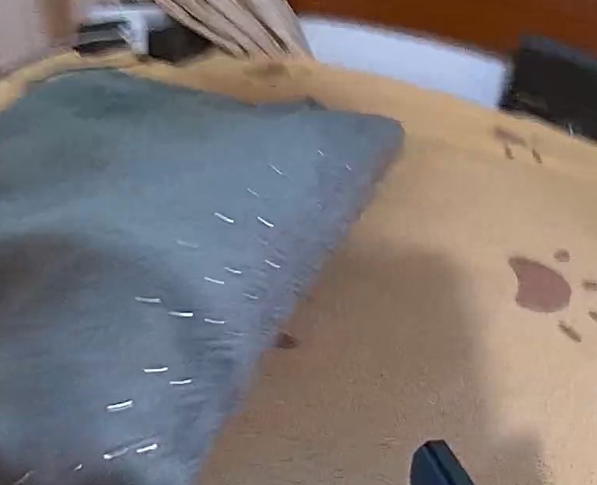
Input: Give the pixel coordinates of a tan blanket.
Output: column 386, row 396
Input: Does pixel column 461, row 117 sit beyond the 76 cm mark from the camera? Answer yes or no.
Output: No
